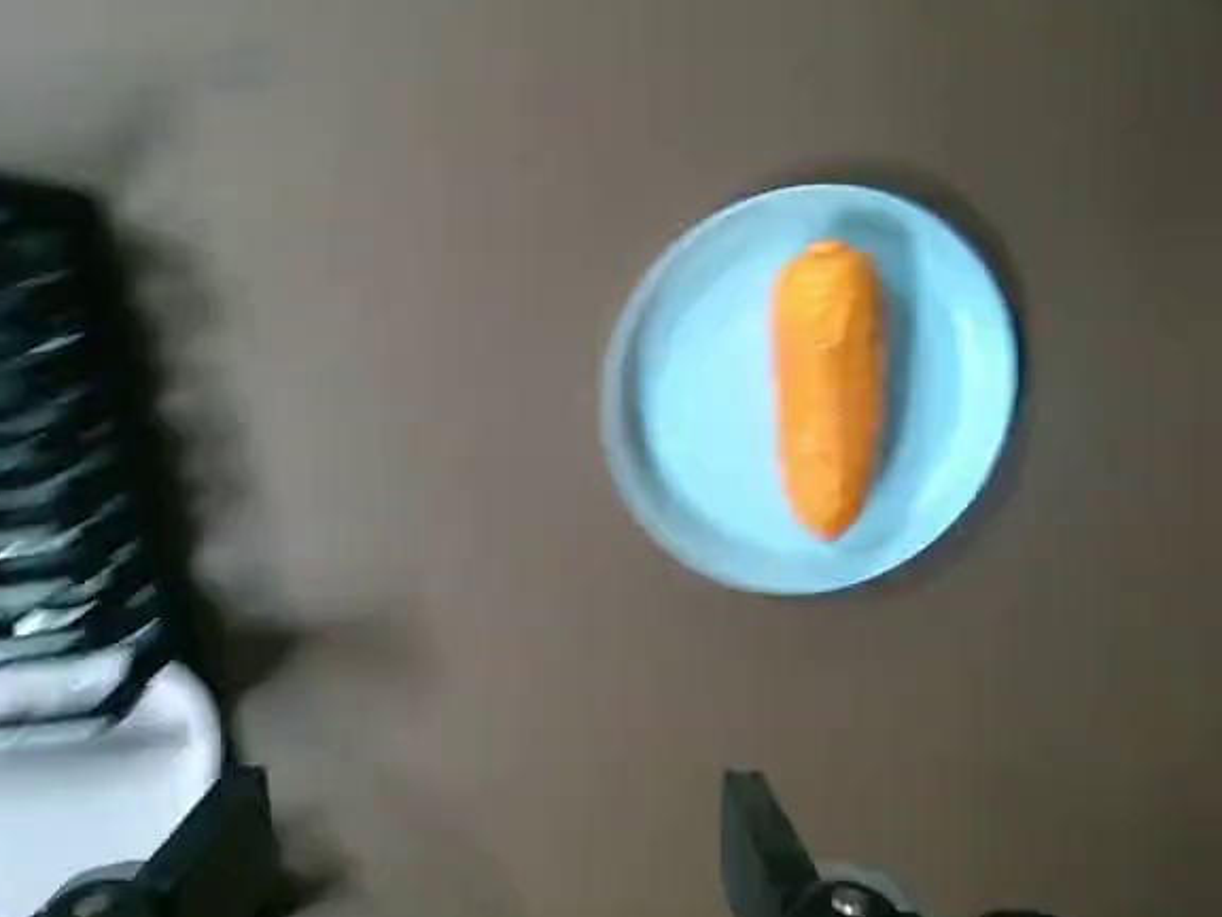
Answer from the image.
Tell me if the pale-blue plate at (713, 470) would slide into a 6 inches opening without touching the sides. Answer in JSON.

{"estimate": false}

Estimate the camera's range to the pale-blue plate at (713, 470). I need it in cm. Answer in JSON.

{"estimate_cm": 39.4}

